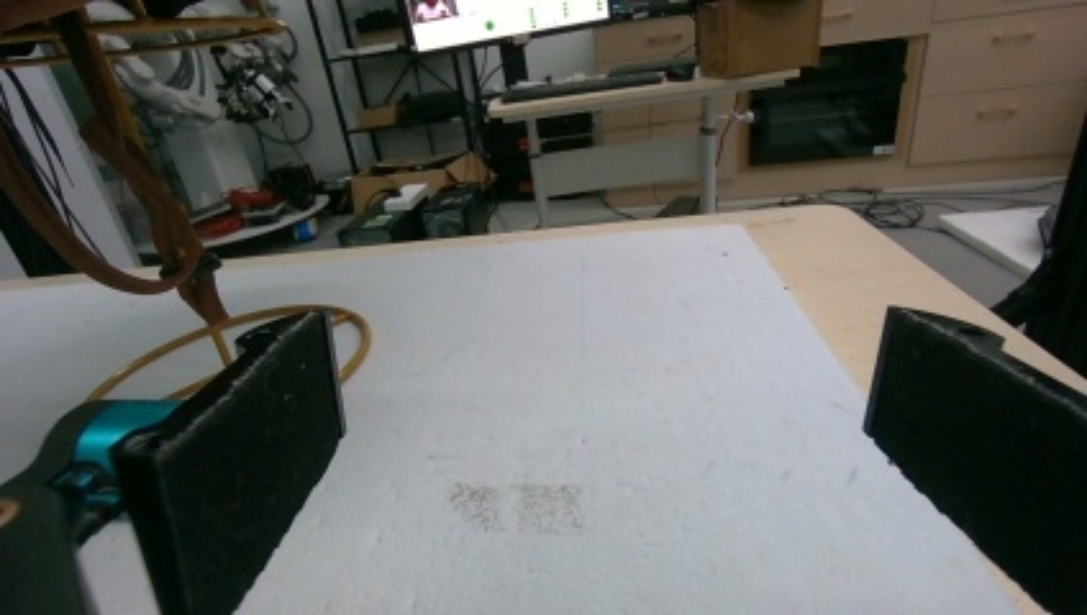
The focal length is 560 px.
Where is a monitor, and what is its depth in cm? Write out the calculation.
Pixel: (455, 26)
Endpoints: (406, 26), (583, 26)
Apparent size = 583 − 406 = 177 px
Real size ≈ 54.1 cm
Depth = focal length × real size / apparent size = 560 × 54.1 / 177 = 171.2 cm
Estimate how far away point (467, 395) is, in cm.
28.6
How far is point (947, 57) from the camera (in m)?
2.138
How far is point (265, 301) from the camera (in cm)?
43.5
